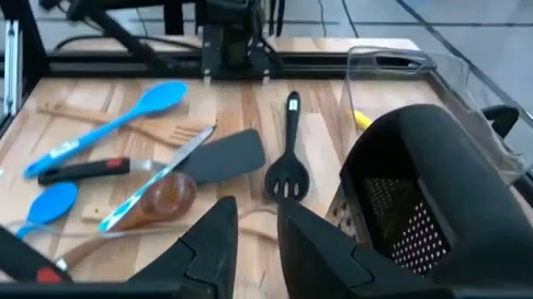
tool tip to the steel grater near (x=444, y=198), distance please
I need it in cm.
9.4 centimeters from the fingertips.

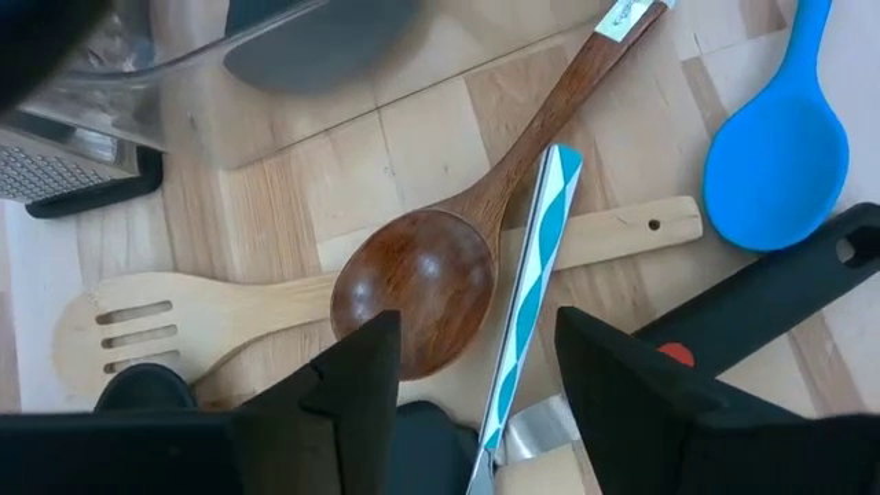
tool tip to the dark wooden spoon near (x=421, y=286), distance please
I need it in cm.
5.4 centimeters from the fingertips.

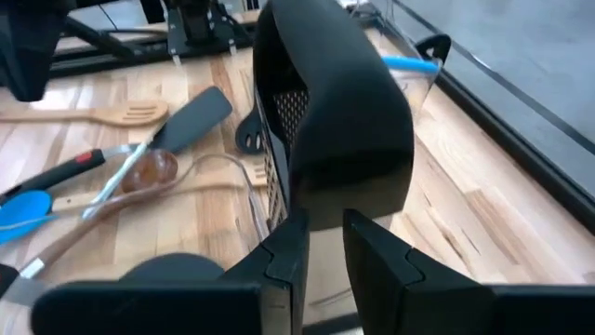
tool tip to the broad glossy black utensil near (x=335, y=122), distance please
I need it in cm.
3.5 centimeters from the fingertips.

